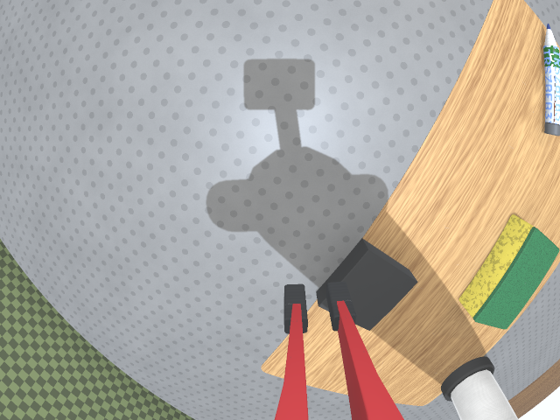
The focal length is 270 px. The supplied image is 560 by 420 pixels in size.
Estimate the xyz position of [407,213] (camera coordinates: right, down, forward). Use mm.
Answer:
(106, 3, 212)

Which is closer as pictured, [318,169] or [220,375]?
[318,169]

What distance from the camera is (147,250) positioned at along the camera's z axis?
23.0 centimetres

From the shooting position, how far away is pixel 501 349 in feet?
0.93

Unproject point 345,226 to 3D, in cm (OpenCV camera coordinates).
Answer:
(5.3, 1.3, 21.7)

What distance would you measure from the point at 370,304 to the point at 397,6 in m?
0.24

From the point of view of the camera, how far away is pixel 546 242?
17.8 cm

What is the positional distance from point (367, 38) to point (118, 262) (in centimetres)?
29.3

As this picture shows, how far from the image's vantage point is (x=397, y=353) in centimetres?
27.1

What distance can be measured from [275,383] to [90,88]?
14.58 inches

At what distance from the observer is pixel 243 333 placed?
261 mm

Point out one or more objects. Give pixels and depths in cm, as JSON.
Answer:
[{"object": "marker", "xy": [552, 84], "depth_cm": 14.9}, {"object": "sponge", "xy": [509, 274], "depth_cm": 18.9}, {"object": "box", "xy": [370, 283], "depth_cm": 21.0}]

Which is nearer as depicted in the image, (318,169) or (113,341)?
(318,169)

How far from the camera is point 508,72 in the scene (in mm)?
164

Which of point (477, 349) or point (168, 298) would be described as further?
point (477, 349)

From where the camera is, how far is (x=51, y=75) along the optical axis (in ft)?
0.56

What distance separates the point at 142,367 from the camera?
0.966 feet

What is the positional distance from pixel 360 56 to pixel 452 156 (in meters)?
0.11
